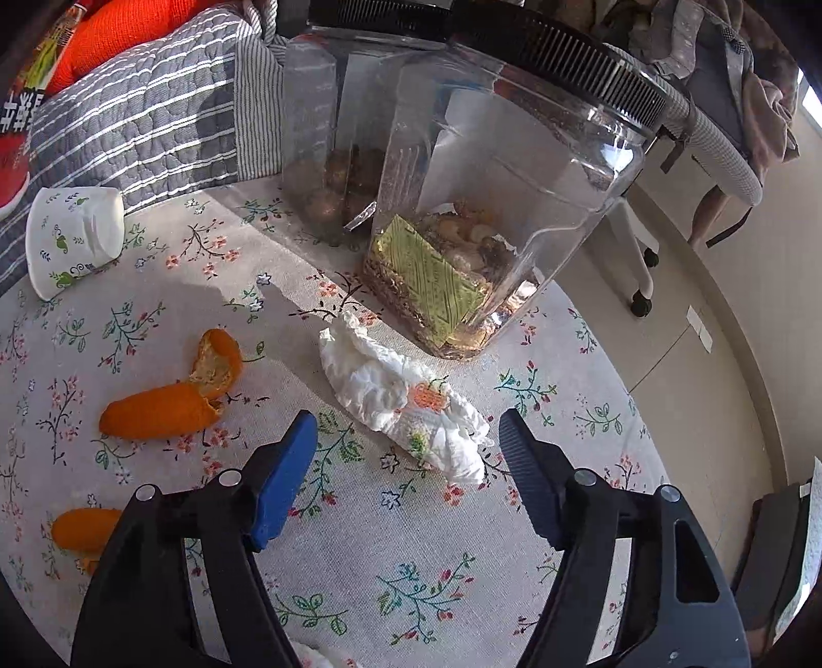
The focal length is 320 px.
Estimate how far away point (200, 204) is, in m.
0.187
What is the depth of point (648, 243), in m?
0.782
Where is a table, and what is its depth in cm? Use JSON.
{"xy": [360, 566], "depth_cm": 11.0}
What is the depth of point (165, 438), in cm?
11.3
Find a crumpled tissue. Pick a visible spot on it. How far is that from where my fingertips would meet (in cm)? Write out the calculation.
Where the fingertips would meet: at (413, 423), depth ≈ 12.9 cm
Crumpled tissue: at (406, 401), depth ≈ 12.6 cm
Forward = object depth - fingertip depth = 12.6 - 12.9 = -0.3 cm
Right of the fingertips ≈ -0.3 cm
Down from the fingertips ≈ -1.0 cm
Total distance = √(forward² + right² + down²) = √((-0.3)² + (-0.3)² + (-1.0)²) = 1.1 cm
